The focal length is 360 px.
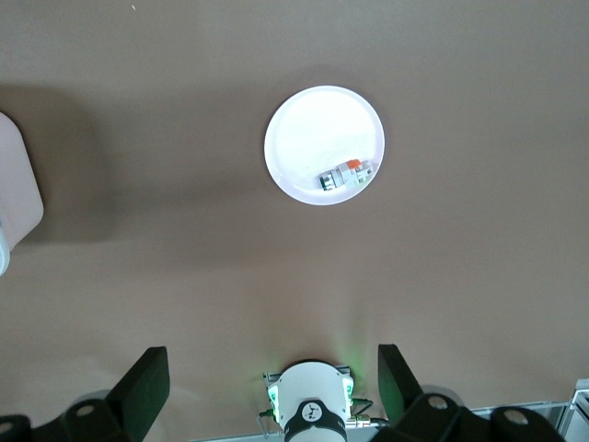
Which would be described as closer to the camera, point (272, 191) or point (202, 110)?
point (202, 110)

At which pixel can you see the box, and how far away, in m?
(14, 184), 0.489 m

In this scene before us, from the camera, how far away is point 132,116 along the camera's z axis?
52.6 centimetres

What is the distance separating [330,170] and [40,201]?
1.515 ft

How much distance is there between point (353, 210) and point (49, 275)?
1.829 ft

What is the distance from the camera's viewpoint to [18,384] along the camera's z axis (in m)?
0.748

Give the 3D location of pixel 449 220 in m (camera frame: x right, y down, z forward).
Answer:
(0.271, -0.003, 0.630)

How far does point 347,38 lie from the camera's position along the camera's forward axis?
496 mm

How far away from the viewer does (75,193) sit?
57.3 cm

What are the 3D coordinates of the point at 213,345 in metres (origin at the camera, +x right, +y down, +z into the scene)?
(-0.171, 0.253, 0.727)

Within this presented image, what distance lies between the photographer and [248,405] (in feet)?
2.670

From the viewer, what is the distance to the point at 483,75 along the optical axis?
0.525m

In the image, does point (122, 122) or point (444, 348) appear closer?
point (122, 122)

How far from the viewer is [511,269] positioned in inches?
26.90

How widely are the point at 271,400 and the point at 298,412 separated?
114 millimetres

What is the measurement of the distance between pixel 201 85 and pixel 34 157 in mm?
286

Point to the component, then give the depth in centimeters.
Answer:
(348,175), 55.0 centimeters

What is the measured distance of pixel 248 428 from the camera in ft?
2.789

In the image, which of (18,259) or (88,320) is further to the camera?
(88,320)
